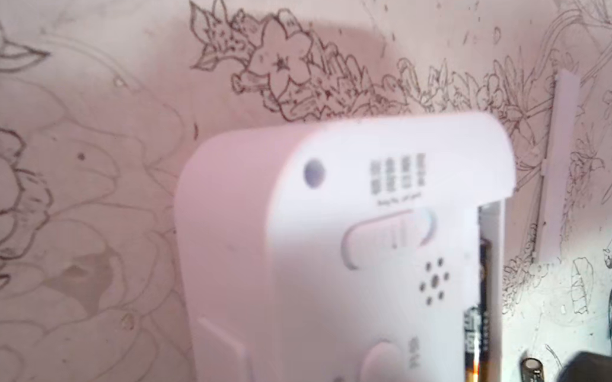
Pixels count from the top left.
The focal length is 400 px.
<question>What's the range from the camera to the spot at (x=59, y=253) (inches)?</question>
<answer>3</answer>
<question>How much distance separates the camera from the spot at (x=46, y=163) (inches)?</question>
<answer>3</answer>
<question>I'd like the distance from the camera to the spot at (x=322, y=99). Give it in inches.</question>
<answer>5</answer>
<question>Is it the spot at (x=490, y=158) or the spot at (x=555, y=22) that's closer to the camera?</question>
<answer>spot at (x=490, y=158)</answer>
